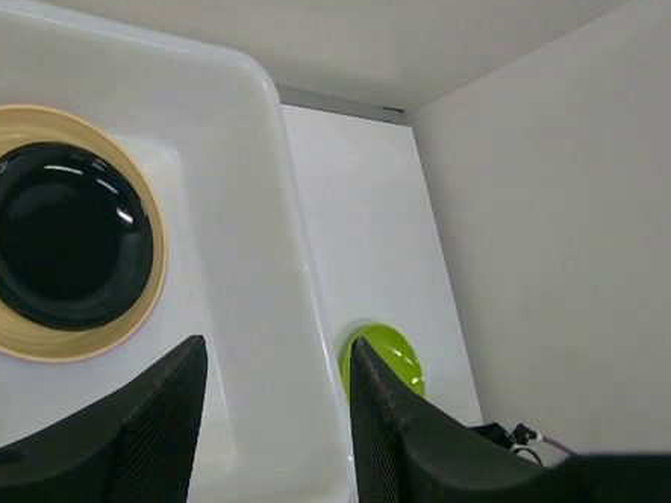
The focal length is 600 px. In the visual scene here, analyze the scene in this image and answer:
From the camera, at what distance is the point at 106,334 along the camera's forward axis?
46.0 cm

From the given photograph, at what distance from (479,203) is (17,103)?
2.076 feet

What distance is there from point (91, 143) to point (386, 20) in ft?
1.124

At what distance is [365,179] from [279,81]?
0.567 feet

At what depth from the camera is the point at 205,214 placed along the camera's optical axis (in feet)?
1.873

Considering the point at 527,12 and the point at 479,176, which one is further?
the point at 479,176

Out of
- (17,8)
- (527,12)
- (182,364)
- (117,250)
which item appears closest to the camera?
(182,364)

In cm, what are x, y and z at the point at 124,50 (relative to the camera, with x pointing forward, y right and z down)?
(43.8, -15.6, -14.9)

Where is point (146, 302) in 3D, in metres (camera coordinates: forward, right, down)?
(0.490, -0.159, 0.043)

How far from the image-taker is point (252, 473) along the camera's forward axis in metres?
0.531

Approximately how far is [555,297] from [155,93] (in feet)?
1.916

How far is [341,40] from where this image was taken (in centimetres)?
67.1

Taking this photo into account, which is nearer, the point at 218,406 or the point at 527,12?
the point at 218,406

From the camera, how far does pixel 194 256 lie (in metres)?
0.572

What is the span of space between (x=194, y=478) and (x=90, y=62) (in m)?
0.353

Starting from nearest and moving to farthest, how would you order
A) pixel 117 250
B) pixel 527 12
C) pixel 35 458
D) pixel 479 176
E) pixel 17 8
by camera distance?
pixel 35 458 < pixel 17 8 < pixel 117 250 < pixel 527 12 < pixel 479 176

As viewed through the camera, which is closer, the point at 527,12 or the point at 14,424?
the point at 14,424

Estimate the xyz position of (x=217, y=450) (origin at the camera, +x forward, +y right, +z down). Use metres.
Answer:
(0.536, -0.109, 0.184)

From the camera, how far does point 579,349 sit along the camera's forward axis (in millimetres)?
799

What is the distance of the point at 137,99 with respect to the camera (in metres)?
0.499

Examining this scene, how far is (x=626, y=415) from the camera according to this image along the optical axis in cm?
76.3

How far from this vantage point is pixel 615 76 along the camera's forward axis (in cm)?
75.9

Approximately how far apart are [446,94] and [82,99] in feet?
1.912
